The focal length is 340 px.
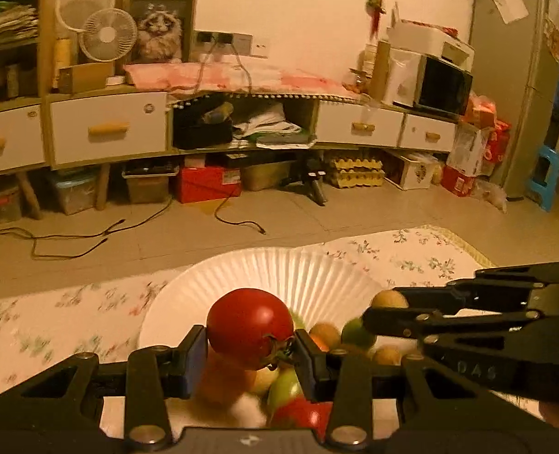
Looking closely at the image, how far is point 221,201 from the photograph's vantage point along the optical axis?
1207 millimetres

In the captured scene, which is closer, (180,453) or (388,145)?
(180,453)

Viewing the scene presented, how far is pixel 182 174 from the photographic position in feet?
3.65

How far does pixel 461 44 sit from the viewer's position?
4.348ft

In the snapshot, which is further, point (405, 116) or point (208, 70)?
point (405, 116)

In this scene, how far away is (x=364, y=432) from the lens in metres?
0.06

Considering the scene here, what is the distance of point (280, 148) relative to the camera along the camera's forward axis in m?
1.17

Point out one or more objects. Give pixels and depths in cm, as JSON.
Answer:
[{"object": "white paper plate", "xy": [305, 268], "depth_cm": 30.6}, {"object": "red tomato", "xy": [250, 327], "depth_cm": 13.5}]

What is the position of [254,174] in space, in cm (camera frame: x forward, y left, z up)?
(127.2, 9.4, 19.8)

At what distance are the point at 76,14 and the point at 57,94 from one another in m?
0.34

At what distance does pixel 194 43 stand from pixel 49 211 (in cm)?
81.1

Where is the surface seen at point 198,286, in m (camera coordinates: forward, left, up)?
(0.263, 0.064, -0.047)

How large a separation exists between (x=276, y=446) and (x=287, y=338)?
0.09m

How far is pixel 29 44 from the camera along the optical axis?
0.68 meters

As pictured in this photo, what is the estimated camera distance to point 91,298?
0.27 m

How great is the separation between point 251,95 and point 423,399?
1138 millimetres

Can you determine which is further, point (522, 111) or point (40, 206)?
point (522, 111)

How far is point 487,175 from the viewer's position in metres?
1.81
